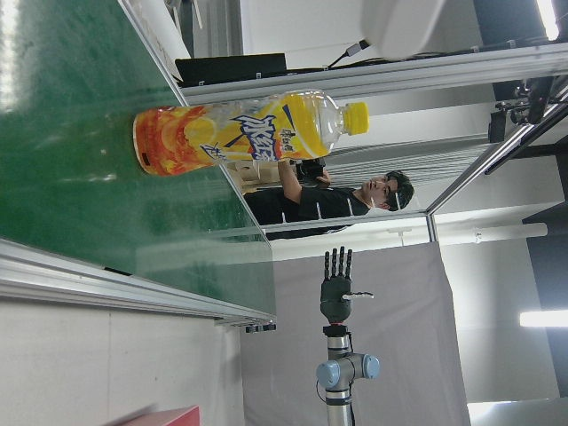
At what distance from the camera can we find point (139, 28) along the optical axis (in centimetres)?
41.5

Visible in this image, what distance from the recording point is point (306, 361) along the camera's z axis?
1783 mm

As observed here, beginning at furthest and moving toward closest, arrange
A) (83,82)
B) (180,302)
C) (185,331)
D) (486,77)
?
(185,331) > (486,77) > (180,302) > (83,82)

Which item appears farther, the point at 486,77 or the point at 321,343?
the point at 321,343

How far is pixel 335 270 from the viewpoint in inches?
58.78

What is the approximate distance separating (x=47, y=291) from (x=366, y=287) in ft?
5.526

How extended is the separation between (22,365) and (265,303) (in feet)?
2.766

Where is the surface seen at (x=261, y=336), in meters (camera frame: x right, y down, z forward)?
(-0.106, 0.554, 1.829)

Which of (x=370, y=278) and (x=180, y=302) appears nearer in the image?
(x=180, y=302)

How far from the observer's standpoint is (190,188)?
1.801 ft

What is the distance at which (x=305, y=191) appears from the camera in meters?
2.043

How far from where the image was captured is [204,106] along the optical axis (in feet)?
1.280

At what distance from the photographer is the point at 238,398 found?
1688 millimetres

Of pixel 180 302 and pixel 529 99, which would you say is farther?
pixel 529 99

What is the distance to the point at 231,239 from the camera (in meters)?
0.819

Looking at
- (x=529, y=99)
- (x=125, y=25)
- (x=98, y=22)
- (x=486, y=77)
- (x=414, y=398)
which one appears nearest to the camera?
(x=98, y=22)

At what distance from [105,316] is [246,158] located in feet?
1.526

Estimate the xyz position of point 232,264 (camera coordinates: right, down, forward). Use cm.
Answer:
(-10.3, 10.1, 80.7)

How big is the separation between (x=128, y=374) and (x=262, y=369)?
44.15 inches

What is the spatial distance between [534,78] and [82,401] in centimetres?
98.6

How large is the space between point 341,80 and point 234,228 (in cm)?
36.5

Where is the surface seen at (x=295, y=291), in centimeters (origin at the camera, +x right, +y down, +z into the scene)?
(4.5, 35.7, 185.9)

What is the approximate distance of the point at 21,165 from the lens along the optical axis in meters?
0.223
